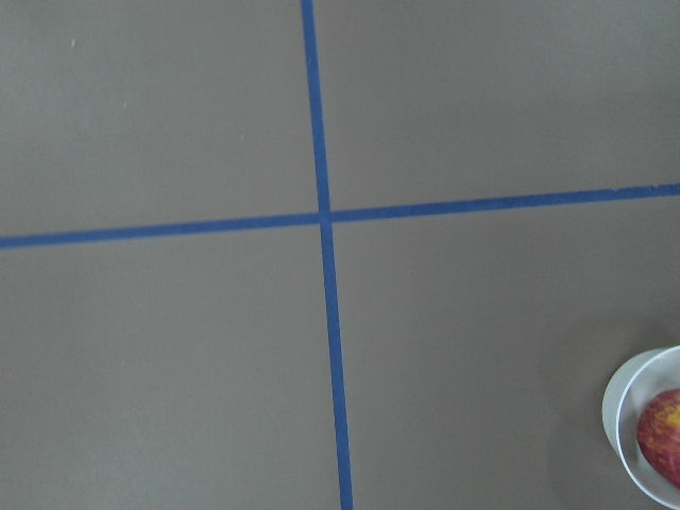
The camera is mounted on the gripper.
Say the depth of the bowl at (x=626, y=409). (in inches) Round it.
I'd estimate 15 inches.
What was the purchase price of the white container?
The photo cannot show that.
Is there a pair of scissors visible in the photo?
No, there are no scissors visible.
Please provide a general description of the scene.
The photo shows a plain grey-brown surface crossed by two blue lines that meet near the middle. At the lower right, a white round container, partly cut off by the edge of the photo, holds a rounded red and yellow object.
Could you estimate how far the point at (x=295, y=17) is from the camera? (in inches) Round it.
That's 16 inches.
